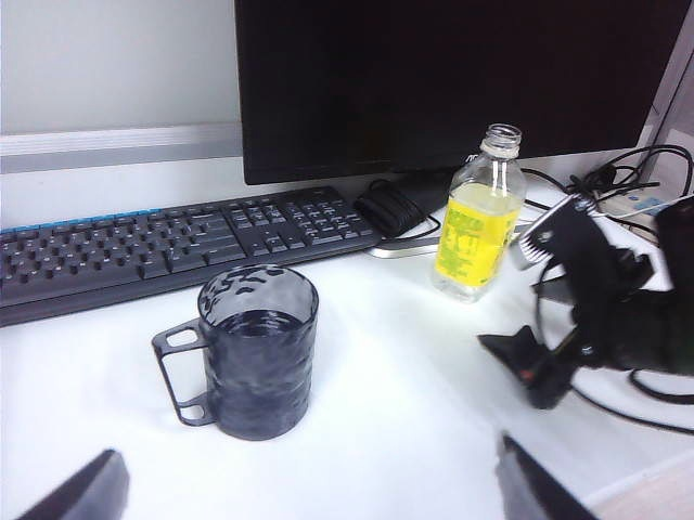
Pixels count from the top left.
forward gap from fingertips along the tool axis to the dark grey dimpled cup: 162 mm
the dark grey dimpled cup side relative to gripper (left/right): left
